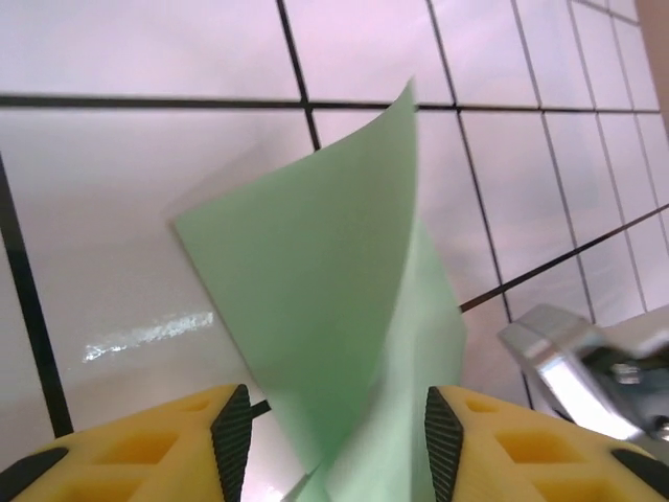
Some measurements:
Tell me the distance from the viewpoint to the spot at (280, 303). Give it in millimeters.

141 mm

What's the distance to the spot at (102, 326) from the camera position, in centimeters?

10.9 cm

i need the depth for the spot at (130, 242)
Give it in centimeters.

11.6 cm

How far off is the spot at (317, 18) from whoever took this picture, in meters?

0.171 m

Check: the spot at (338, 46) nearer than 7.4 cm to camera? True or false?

false

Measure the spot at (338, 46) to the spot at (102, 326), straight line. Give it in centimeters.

14.1 cm

